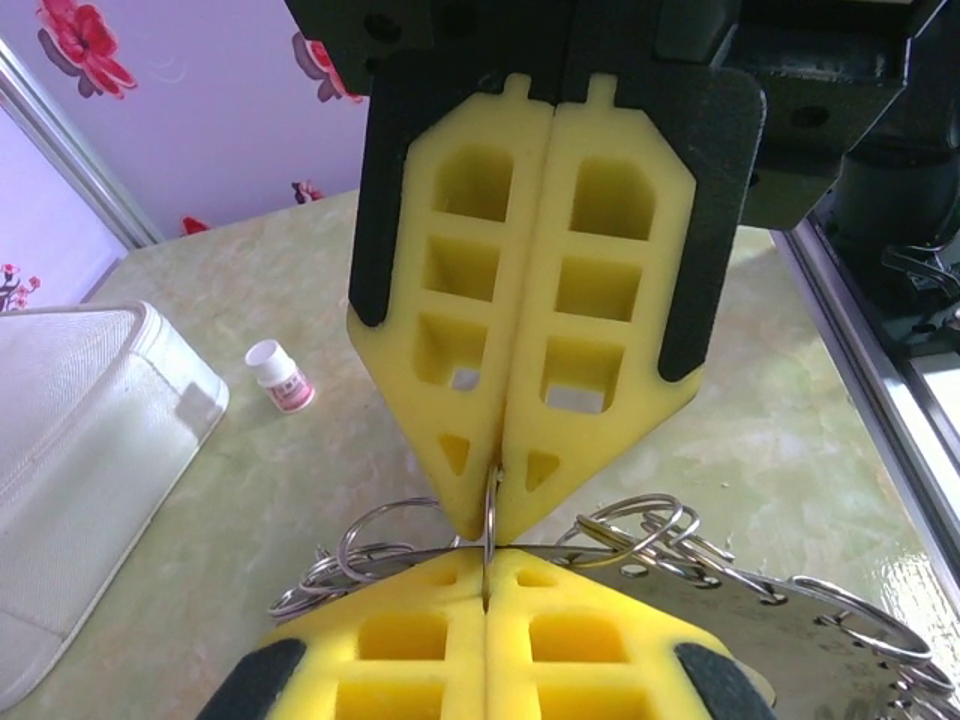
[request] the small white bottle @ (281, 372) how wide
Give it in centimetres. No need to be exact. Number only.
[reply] 3
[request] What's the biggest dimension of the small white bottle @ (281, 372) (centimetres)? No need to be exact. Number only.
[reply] 6
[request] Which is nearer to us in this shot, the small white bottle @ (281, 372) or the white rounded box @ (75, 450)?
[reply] white rounded box
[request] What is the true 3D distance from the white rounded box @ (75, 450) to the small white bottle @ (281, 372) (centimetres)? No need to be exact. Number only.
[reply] 13
